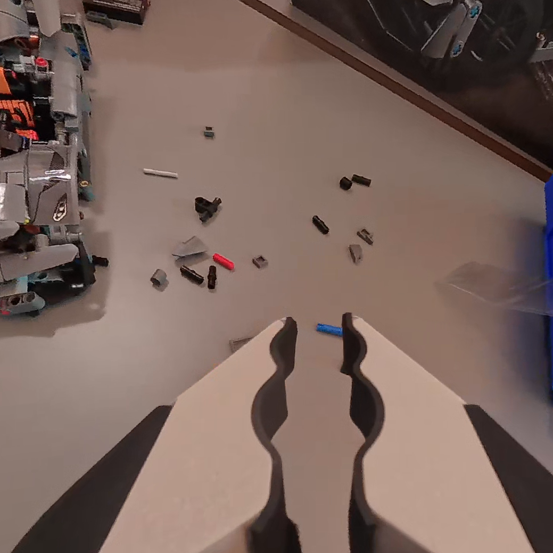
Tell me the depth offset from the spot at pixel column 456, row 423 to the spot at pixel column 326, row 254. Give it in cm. 24.1 centimetres.
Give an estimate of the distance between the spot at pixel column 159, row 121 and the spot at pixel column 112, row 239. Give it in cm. 13.1 centimetres.
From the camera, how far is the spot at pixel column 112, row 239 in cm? 30.9 centimetres.
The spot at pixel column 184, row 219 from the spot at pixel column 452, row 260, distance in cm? 20.5 centimetres.
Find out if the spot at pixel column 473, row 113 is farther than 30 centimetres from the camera Yes.
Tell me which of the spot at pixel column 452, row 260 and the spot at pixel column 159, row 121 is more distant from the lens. The spot at pixel column 159, row 121.
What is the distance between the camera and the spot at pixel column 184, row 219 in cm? 32.9 centimetres.
